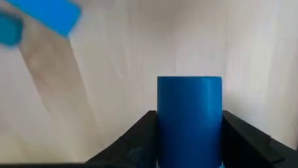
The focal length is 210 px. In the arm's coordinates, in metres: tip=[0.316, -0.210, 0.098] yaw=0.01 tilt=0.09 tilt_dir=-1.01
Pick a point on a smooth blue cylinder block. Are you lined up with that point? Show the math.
Smooth blue cylinder block: at (189, 109)
Spot straight below the gripper: (186, 122)
Offset right in the image ≈ -0.002 m
Offset up in the image ≈ 0.019 m
Image right, in the arm's axes = (cos(yaw), sin(yaw)) = (cos(0.01), sin(0.01)) = (1.000, 0.010)
Image up, in the arm's axes = (-sin(yaw), cos(yaw)) = (-0.010, 1.000)
Move = offset right * image right + offset up * image up = -0.002 * (1.000, 0.010) + 0.019 * (-0.010, 1.000) = (-0.002, 0.019) m
Target = tip + move = (0.316, -0.210) + (-0.002, 0.019) = (0.314, -0.191) m
Length of the move = sqrt((-0.002)^2 + 0.019^2) = 0.019 m
Lined up (within 0.02 m)? 0.019 < 0.02, so yes
